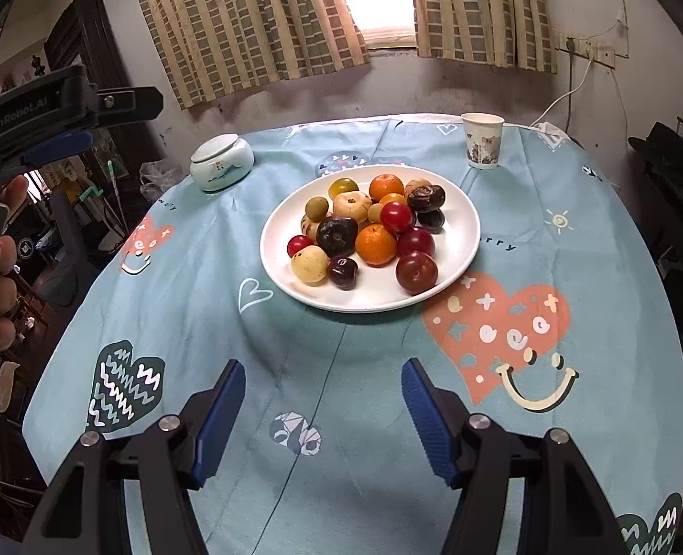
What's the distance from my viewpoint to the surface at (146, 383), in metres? 0.268 m
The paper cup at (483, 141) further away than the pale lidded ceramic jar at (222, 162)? no
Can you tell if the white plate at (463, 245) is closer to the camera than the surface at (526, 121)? yes
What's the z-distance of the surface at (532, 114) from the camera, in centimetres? 79.4 cm
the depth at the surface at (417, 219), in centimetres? 32.3 cm
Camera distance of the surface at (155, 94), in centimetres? 11.4 cm
